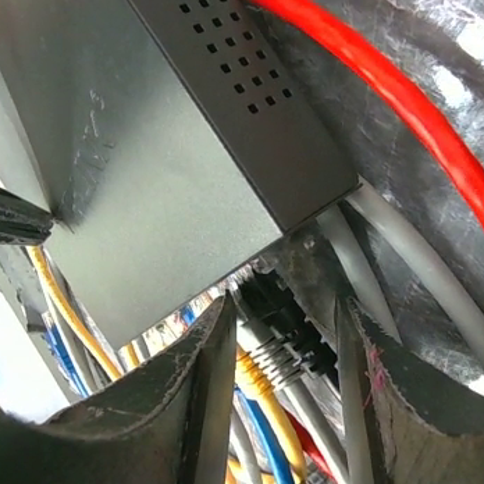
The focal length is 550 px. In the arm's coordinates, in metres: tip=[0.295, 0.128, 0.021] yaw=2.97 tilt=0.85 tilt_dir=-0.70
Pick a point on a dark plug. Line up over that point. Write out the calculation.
Dark plug: pixel (301, 320)
Spot straight below the gripper: (296, 305)
Gap right in the picture ≈ -0.001 m
Gap up in the picture ≈ -0.007 m
Picture right, in the arm's axes = (cos(yaw), sin(yaw)) = (cos(2.97), sin(2.97)) = (-0.985, 0.171)
Picture up, in the arm's axes = (-sin(yaw), cos(yaw)) = (-0.171, -0.985)
Move = gap right × picture right + gap up × picture up = -0.001 × (-0.985, 0.171) + (-0.007) × (-0.171, -0.985) = (0.002, 0.007) m
Goal = tip + move = (0.295, 0.128) + (0.002, 0.007) = (0.297, 0.135) m
Distance to move = √(0.002² + 0.007²) = 0.007 m
Lined up before moving (within 0.02 m)? 0.007 < 0.02, so yes
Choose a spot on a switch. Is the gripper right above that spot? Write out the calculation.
Switch: pixel (130, 150)
Spot straight below the gripper: (296, 305)
Gap right in the picture ≈ -0.032 m
Gap up in the picture ≈ 0.043 m
Picture right, in the arm's axes = (cos(yaw), sin(yaw)) = (cos(2.97), sin(2.97)) = (-0.985, 0.171)
Picture up, in the arm's axes = (-sin(yaw), cos(yaw)) = (-0.171, -0.985)
Move = gap right × picture right + gap up × picture up = -0.032 × (-0.985, 0.171) + 0.043 × (-0.171, -0.985) = (0.024, -0.048) m
Goal = tip + move = (0.295, 0.128) + (0.024, -0.048) = (0.319, 0.080) m
Distance to move = √(0.024² + (-0.048)²) = 0.054 m
Lined up (within 0.02 m)? 0.054 ≥ 0.02, so no
